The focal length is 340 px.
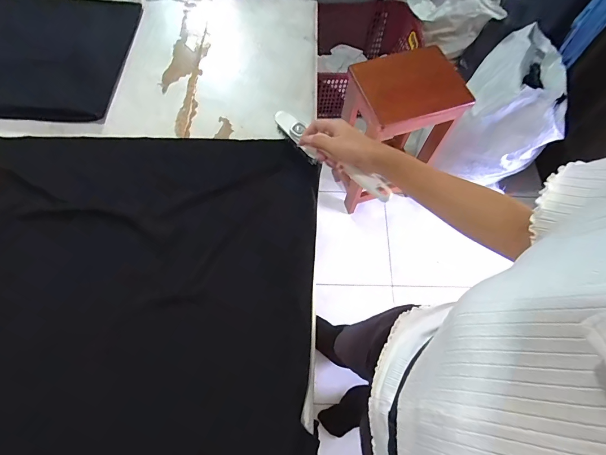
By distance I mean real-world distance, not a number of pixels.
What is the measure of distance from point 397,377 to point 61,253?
0.52m

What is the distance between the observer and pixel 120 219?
55.1cm

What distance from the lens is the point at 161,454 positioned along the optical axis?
466mm

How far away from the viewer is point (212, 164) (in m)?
0.55

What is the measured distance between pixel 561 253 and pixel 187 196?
505 millimetres

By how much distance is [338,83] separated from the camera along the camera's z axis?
4.400ft

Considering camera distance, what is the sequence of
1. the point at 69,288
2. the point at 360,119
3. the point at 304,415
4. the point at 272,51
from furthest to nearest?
the point at 360,119 > the point at 272,51 > the point at 69,288 > the point at 304,415

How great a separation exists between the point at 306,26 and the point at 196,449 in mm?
759

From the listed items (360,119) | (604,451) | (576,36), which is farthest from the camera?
(576,36)

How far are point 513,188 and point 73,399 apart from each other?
5.126 ft

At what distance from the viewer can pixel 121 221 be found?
0.55 m

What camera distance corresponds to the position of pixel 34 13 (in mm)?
664

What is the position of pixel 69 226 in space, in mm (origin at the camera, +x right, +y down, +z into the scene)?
(-370, -2, 530)

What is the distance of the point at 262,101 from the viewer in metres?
0.58

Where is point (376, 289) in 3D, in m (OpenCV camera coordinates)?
(0.271, 0.229, 1.233)

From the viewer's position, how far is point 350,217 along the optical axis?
1.37m

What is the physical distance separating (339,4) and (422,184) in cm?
143.7

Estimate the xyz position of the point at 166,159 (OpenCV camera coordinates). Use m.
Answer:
(-0.227, -0.113, 0.557)

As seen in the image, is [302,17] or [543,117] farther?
[543,117]

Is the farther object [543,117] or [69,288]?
[543,117]

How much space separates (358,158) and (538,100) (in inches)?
40.33

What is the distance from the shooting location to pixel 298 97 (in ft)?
1.93
